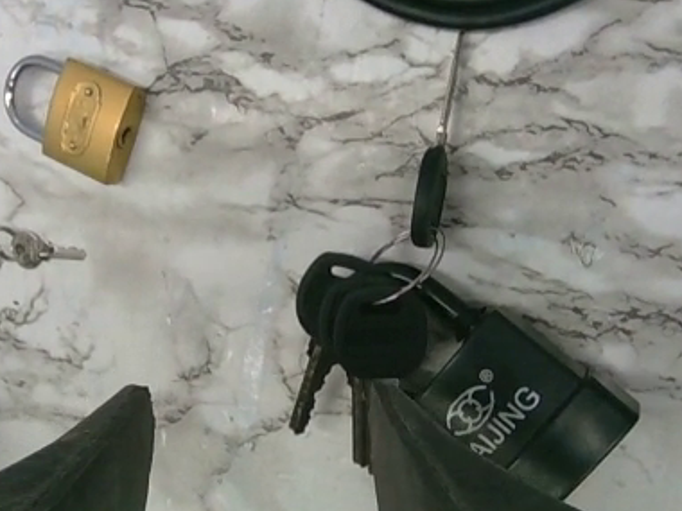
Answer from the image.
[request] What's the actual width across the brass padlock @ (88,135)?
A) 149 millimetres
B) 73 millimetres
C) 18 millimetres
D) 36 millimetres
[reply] D) 36 millimetres
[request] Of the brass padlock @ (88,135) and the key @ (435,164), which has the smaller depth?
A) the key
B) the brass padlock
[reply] A) the key
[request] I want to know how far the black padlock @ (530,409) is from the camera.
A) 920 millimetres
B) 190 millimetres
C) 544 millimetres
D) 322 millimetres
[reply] B) 190 millimetres
